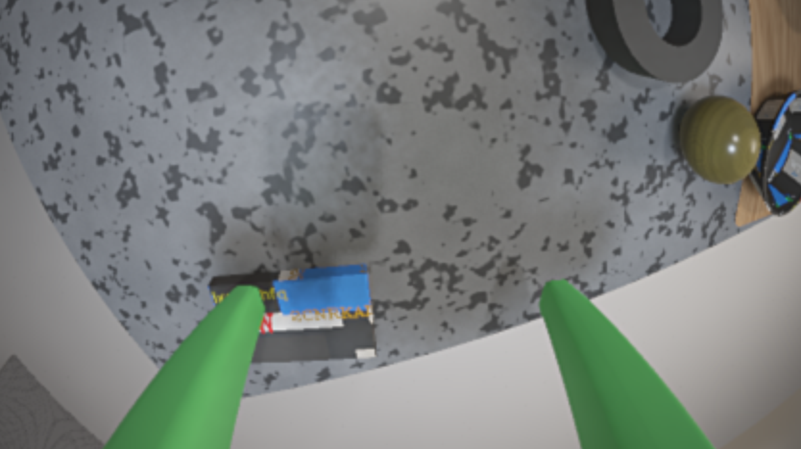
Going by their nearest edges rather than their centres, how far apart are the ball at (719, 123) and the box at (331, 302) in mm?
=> 147
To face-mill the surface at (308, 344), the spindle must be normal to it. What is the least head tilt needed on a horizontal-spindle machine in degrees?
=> 90
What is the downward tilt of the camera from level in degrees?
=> 63
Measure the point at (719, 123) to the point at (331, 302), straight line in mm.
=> 177
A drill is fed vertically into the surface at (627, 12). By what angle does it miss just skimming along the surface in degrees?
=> 89
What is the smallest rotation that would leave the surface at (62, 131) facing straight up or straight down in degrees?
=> 0
